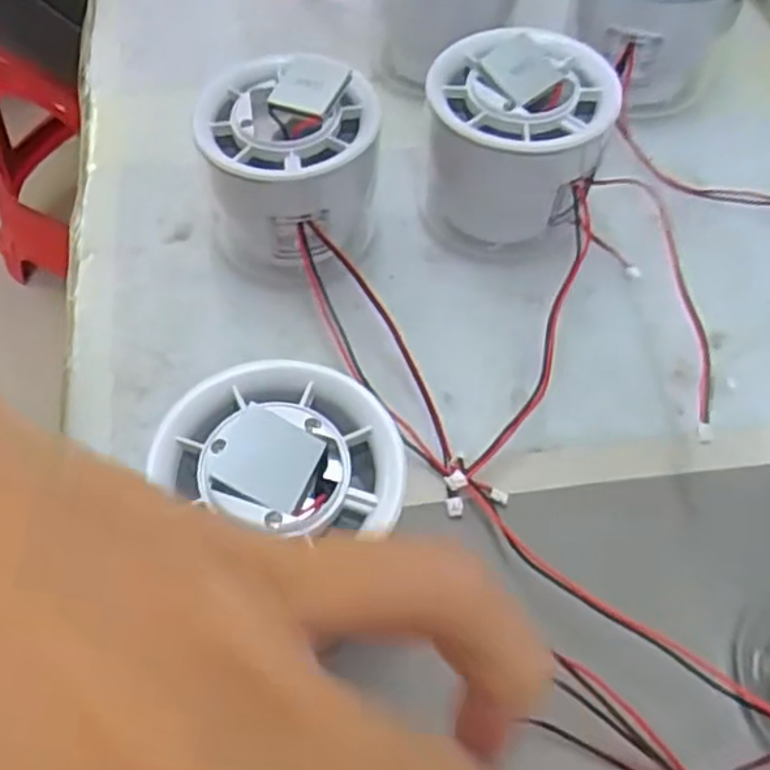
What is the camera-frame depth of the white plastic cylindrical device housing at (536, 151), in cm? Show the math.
Edges: (510, 27), (509, 247)
Physical span across the line of sight ~ 7.1 cm
Span in the image = sqrt((510 - 509)**2 + (247 - 27)**2) = 220 px
Focal length ~ 820 px
Distance from the camera = focal length * physical span / span in the image = 820 * 7.1 / 220 = 26.5 cm
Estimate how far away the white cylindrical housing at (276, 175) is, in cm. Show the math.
Edges: (290, 54), (290, 269)
Physical span across the line of sight ~ 7.0 cm
Span in the image = 269 - 54 = 215 px
Distance from the camera = focal length * physical span / span in the image = 820 * 7.0 / 215 = 26.7 cm
